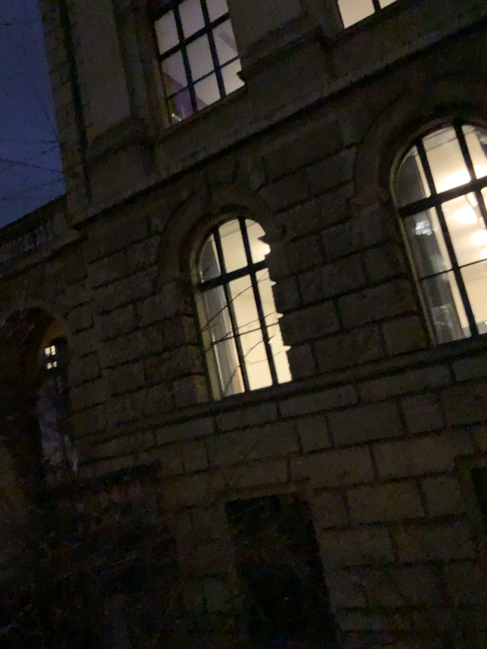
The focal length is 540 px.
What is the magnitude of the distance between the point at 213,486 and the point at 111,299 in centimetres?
60

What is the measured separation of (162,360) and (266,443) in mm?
402

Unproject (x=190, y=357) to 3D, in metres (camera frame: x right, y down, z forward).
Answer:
(-0.12, 0.09, 1.21)

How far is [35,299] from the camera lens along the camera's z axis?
1425 mm

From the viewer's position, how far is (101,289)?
134cm

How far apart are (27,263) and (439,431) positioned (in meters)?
0.96

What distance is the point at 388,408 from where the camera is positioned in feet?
3.05

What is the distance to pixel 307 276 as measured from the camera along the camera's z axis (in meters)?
1.07

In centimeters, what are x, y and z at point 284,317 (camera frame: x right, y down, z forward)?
(9, 0, 114)

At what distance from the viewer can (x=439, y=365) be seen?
2.39 feet

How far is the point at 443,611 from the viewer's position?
1.68 meters

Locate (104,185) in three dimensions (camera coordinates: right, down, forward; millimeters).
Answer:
(-296, -283, 1161)

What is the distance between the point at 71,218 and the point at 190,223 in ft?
1.28

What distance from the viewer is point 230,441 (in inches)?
65.4

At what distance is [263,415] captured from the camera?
4.18ft

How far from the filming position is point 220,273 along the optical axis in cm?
110

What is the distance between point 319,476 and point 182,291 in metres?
0.59
